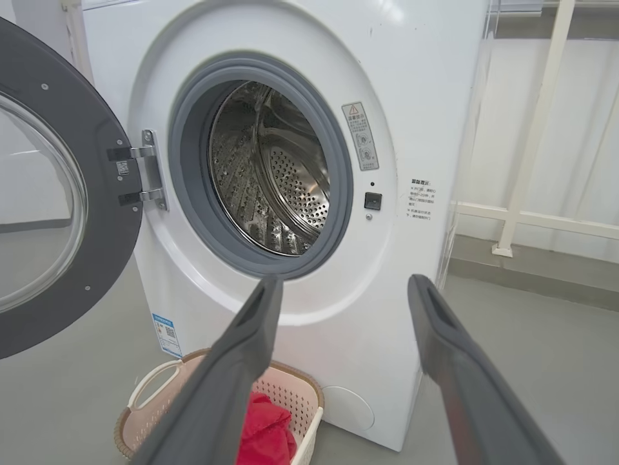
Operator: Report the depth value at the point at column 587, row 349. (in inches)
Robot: 30.8
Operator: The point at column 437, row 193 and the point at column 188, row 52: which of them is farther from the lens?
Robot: point at column 188, row 52
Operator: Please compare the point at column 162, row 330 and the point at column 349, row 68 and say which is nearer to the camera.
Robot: point at column 349, row 68
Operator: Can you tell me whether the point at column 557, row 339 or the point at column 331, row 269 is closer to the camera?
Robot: point at column 331, row 269
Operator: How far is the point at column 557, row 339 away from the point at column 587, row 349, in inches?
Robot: 2.9
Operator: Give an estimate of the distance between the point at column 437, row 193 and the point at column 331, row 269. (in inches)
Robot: 7.8
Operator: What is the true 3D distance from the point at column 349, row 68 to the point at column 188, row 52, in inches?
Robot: 9.7
